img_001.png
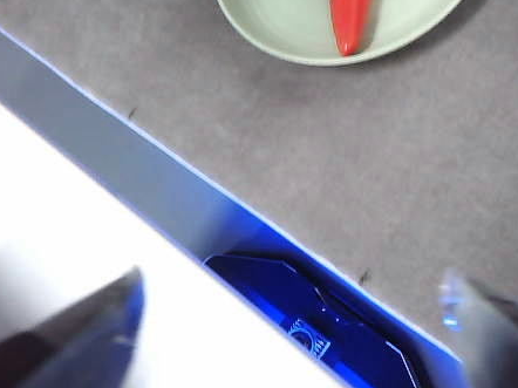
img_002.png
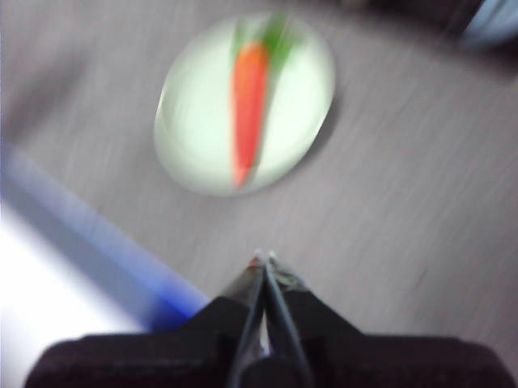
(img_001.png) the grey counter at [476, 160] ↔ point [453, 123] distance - 3cm
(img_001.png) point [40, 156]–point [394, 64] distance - 28cm
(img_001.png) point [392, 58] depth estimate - 36cm
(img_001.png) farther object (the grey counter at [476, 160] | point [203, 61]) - Point [203, 61]
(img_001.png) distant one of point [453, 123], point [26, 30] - Point [26, 30]
